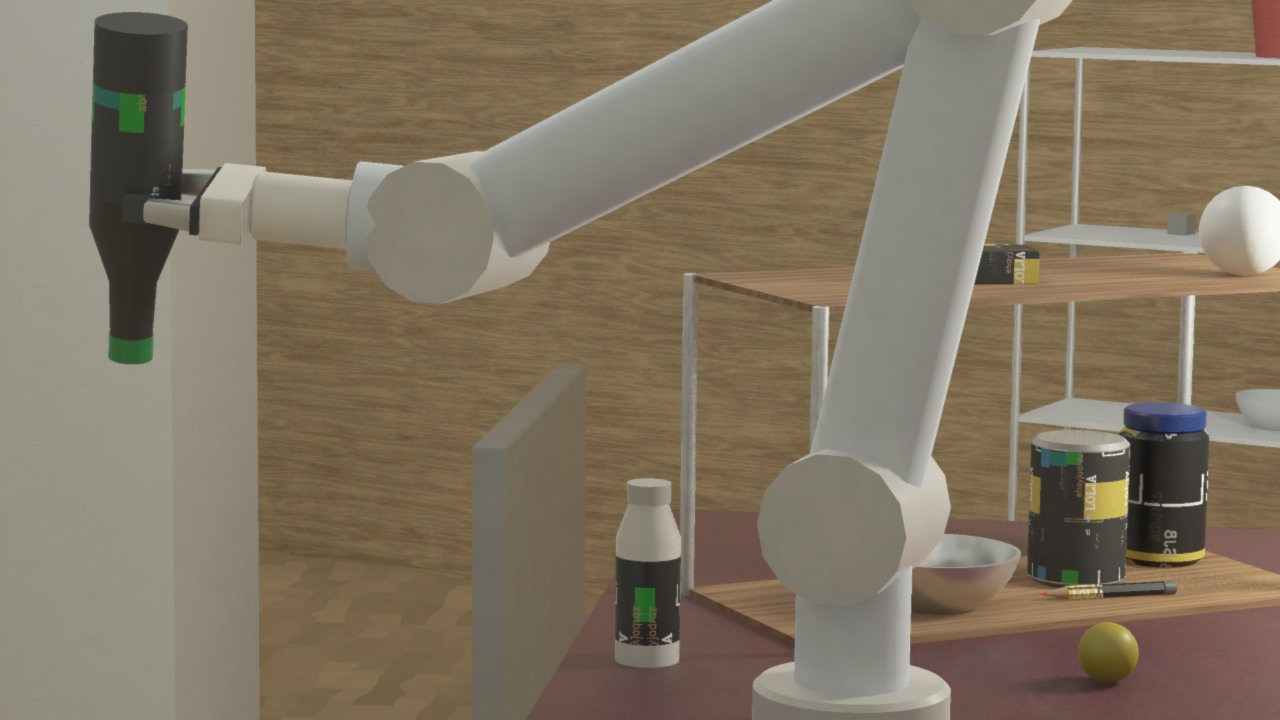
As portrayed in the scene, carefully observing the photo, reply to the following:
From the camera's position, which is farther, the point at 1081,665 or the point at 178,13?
the point at 178,13

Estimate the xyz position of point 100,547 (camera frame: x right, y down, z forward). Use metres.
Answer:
(-0.657, 0.228, 3.639)

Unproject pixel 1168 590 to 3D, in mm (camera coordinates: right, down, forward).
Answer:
(393, 171, 2222)

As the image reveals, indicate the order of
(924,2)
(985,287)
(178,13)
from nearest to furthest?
(924,2) → (985,287) → (178,13)

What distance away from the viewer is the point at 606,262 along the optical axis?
507.1 centimetres

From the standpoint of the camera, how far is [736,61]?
1811 millimetres

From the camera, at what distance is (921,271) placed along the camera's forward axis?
175.9cm

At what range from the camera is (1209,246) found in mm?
2213

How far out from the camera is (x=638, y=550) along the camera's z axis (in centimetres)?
200.1

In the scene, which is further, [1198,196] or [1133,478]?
[1198,196]

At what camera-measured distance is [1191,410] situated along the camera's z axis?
2324 mm

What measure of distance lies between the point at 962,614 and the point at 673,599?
0.255 m

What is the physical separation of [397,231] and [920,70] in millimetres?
382

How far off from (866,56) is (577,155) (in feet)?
0.681

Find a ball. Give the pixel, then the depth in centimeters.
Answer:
(1108, 652), 196.6 centimeters

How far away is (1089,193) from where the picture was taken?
15.156ft

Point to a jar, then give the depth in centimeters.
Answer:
(1166, 483), 230.6 centimeters

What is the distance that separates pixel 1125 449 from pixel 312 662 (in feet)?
8.653

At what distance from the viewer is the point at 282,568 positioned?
17.608 feet
